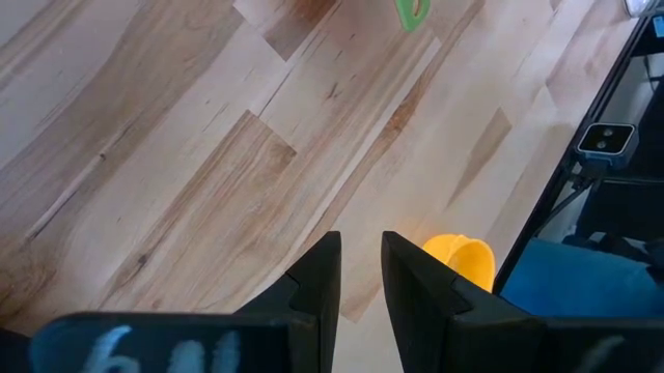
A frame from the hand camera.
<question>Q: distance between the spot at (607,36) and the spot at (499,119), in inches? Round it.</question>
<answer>9 inches</answer>
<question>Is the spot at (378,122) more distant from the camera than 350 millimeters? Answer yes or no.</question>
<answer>no</answer>
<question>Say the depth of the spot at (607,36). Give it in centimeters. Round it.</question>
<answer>41 centimeters</answer>
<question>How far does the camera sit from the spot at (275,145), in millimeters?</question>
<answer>221 millimeters</answer>
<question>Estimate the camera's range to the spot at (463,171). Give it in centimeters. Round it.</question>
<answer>32 centimeters</answer>
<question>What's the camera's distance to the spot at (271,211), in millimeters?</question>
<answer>227 millimeters</answer>
